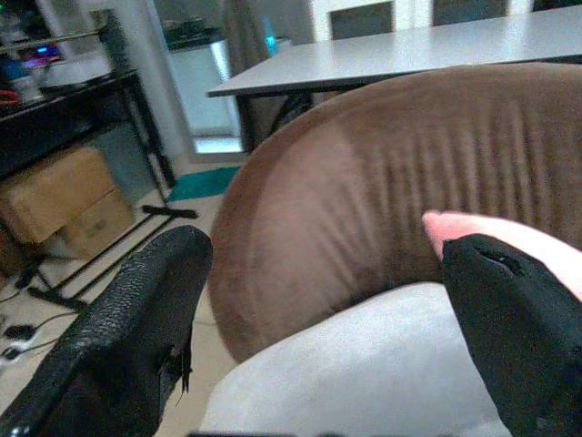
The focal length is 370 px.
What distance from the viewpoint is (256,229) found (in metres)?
0.549

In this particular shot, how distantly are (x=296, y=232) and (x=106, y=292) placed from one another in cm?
51.4

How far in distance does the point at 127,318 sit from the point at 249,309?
1.582 feet

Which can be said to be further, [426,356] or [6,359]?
[6,359]

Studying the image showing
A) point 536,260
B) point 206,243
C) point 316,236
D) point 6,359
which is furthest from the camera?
point 6,359

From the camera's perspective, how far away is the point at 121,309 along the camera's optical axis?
63 mm

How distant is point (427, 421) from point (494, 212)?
0.413m

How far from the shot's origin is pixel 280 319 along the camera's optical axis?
0.547 meters

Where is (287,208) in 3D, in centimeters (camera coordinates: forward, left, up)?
(58.0, 1.3, 1.6)

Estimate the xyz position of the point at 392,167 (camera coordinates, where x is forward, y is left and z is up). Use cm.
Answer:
(64.9, -16.8, 8.9)

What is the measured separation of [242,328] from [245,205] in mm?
182

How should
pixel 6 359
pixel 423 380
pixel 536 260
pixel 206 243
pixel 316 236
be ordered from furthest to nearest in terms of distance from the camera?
pixel 6 359, pixel 316 236, pixel 423 380, pixel 206 243, pixel 536 260

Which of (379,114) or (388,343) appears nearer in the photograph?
(388,343)

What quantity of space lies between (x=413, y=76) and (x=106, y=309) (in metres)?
0.739

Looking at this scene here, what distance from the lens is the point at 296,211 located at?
58.7 cm

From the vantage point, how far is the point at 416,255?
680 millimetres

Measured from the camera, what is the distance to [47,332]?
4.266 feet

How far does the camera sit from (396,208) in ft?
2.158

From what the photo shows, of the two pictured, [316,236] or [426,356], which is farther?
[316,236]

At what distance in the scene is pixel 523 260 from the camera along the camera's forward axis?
0.255 ft

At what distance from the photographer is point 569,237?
0.614 meters

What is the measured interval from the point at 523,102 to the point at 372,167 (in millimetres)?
267

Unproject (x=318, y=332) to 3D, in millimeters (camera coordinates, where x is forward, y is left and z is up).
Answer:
(479, -29, -146)
